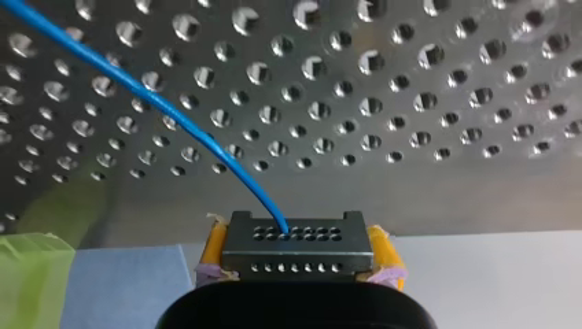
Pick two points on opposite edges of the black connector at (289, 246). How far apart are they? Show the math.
True size ≈ 4.0 cm
Edges: (223, 246), (371, 246)
Size in pixels = 371 − 223 = 148 px
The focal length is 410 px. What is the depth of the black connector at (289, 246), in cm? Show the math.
Depth = focal length × true size ÷ size in pixels = 410 × 4.0 ÷ 148 = 11.1 cm
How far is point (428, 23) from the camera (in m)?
0.133
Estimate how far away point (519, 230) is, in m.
0.222
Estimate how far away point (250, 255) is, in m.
0.110
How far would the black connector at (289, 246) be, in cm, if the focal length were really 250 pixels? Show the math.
Depth = focal length × true size ÷ size in pixels = 250 × 4.0 ÷ 148 = 6.8 cm
